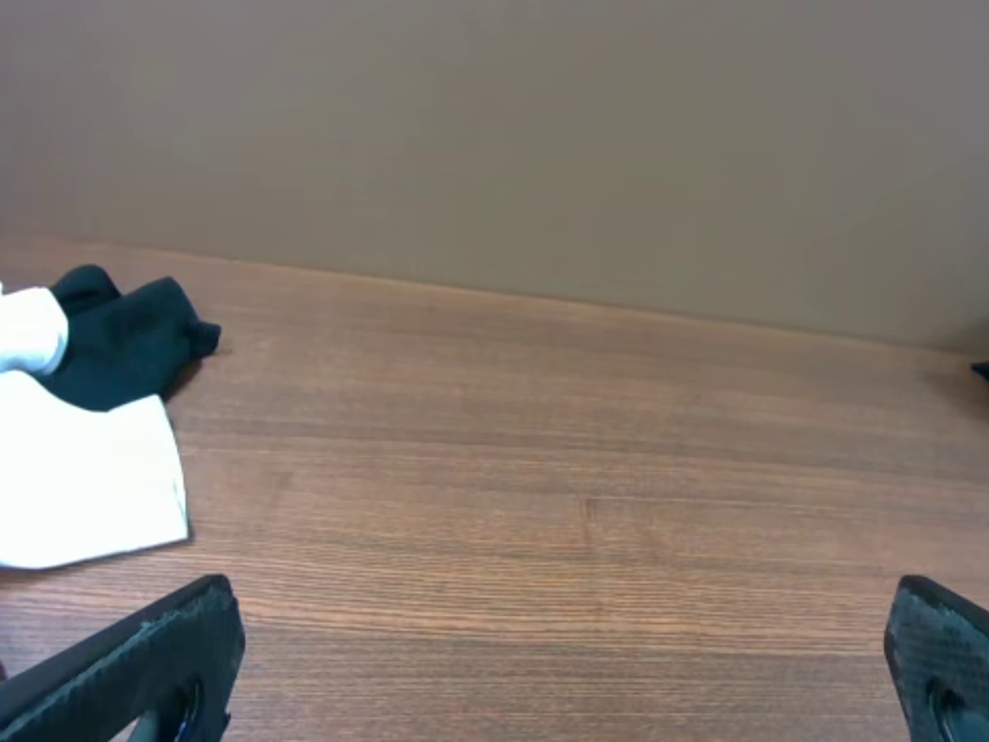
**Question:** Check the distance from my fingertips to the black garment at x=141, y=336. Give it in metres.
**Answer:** 0.422 m.

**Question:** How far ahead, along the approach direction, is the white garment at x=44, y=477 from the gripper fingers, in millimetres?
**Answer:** 184 mm.

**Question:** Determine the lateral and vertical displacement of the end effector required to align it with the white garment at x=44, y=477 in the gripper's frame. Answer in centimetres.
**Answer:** Left 24.5 cm, down 10.7 cm.

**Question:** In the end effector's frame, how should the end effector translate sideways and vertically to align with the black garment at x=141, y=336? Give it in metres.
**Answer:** Left 0.270 m, down 0.091 m.

